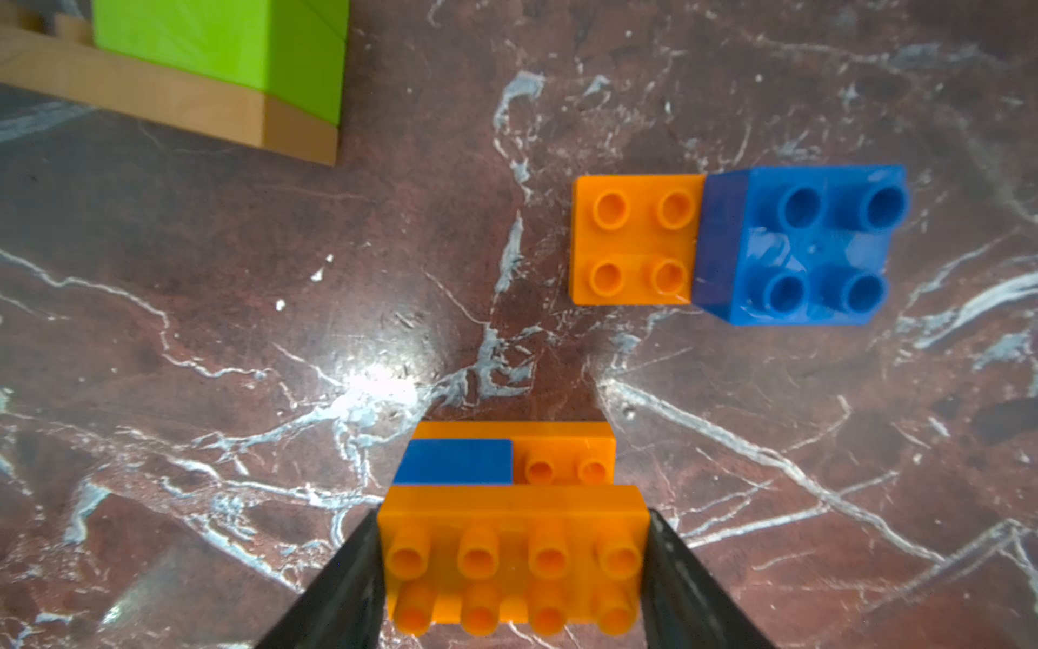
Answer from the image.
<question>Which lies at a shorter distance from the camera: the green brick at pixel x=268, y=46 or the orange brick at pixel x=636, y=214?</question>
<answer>The green brick</answer>
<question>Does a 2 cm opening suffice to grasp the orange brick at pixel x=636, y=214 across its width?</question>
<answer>No</answer>
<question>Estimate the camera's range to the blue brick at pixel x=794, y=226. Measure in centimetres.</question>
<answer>7.4 cm</answer>
